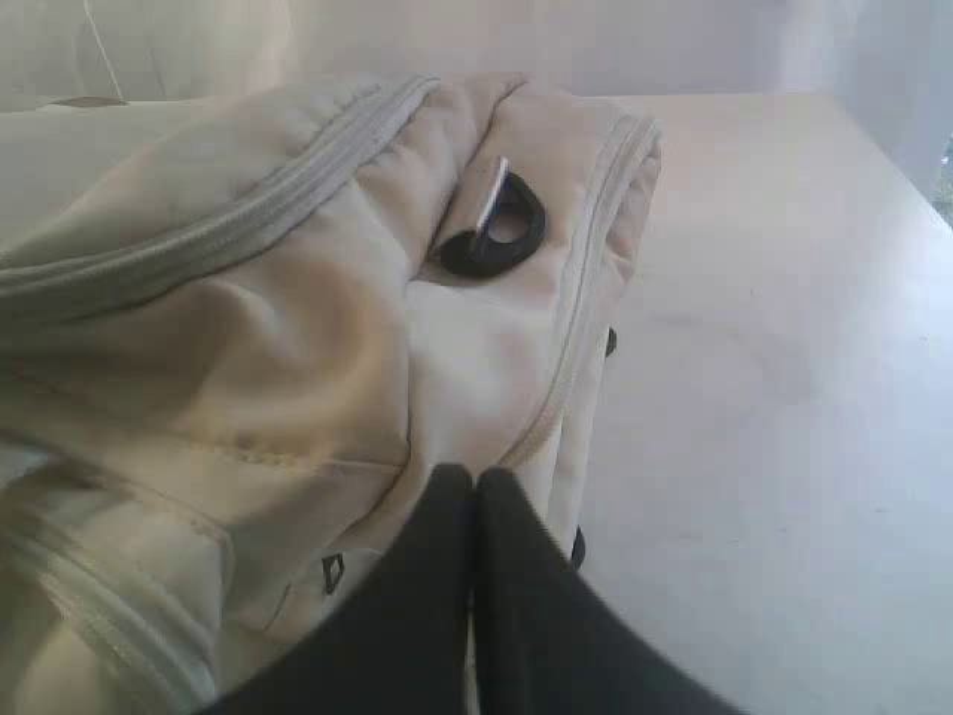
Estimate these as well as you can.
Query: In image coordinates, must the zipper located at (633, 134) move up or down to reach the bag located at (246, 353)?
Result: down
Query: Compared with the zipper located at (633, 134), is the bag located at (246, 353) closer to the camera or farther from it?
Result: closer
Query: Tell me if the fingertips are on the left or right side of the bag located at (246, 353) as seen in the image.
Result: right
Query: In comparison with the bag located at (246, 353), is the zipper located at (633, 134) positioned left or right in the photo?
Result: right
